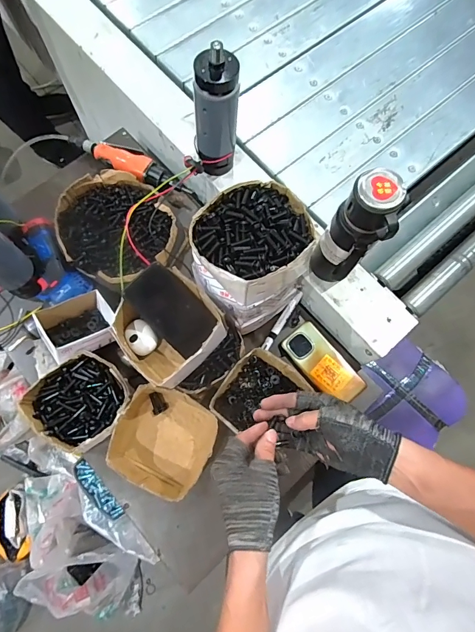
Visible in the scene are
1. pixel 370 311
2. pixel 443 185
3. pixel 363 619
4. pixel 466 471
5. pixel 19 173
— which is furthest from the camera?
pixel 19 173

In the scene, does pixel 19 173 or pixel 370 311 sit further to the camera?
pixel 19 173

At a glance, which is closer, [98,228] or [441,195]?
[98,228]

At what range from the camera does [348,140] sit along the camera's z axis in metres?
0.78

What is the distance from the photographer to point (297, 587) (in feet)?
1.24

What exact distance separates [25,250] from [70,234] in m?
0.10

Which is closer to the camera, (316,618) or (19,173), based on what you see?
(316,618)

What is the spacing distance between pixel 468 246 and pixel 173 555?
78.3 cm

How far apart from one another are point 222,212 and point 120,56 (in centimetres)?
58.6

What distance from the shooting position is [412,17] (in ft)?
2.88

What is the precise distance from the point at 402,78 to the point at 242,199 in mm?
609

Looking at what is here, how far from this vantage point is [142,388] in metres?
0.61

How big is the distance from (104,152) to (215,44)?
361 mm

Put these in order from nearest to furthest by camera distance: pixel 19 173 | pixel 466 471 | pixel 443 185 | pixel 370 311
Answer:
pixel 466 471 → pixel 370 311 → pixel 443 185 → pixel 19 173

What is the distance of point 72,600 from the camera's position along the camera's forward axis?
0.98m

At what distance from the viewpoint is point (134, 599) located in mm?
1117

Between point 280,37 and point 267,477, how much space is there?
92.9 cm

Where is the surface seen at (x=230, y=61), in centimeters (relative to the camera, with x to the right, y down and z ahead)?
(-1.1, -38.1, 54.5)

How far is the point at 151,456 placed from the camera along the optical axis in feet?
2.12

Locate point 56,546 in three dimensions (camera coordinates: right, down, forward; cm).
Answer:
(-51.9, 66.1, 104.4)

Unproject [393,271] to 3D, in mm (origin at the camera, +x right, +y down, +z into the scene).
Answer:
(291, -82, 687)

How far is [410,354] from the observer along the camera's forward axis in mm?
1066

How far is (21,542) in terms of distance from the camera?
3.679 feet
